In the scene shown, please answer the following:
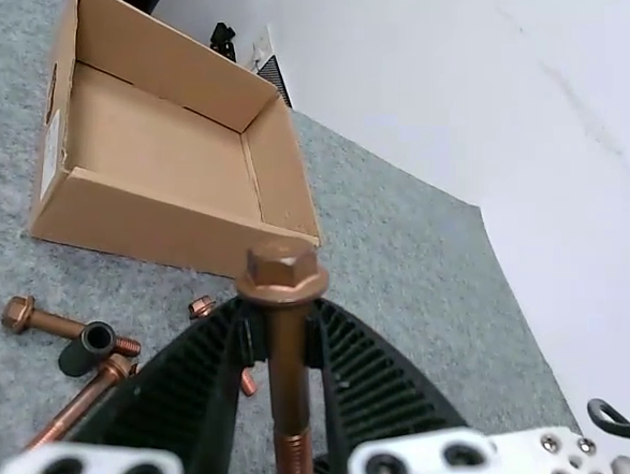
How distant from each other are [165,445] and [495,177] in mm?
763

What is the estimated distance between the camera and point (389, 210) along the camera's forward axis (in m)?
0.644

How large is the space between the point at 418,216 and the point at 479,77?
11.54 inches

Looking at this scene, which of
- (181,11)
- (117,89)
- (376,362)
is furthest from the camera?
(181,11)

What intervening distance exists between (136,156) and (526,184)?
56.7cm

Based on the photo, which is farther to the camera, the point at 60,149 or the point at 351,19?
the point at 351,19

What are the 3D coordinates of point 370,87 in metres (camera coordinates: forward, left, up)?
(0.978, -0.112, 0.301)

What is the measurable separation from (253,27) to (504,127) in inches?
32.69

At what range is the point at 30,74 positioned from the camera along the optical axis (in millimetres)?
401

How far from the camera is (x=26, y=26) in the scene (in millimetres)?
436

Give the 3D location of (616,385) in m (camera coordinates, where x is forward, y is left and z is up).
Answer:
(0.623, -0.373, -0.183)

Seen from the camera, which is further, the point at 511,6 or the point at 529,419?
the point at 511,6

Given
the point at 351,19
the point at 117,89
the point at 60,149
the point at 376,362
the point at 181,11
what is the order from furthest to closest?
the point at 181,11 → the point at 351,19 → the point at 117,89 → the point at 60,149 → the point at 376,362

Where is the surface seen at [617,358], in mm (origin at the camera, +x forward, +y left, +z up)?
(626, -377, -151)

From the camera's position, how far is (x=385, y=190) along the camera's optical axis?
67.2cm

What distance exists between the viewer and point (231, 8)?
4.507 feet

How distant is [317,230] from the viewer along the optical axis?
15.45 inches

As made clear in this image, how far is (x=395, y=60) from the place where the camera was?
938 mm

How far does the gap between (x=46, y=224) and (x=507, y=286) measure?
613 mm

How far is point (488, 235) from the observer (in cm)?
76.4

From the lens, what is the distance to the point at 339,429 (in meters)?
0.086

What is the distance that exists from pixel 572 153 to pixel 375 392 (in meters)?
0.710

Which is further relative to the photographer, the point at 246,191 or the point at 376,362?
the point at 246,191
